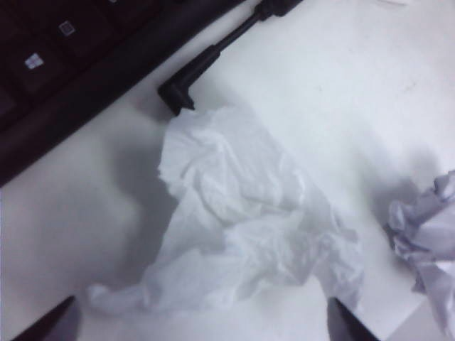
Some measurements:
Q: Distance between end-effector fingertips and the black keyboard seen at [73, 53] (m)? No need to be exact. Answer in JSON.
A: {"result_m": 0.11}
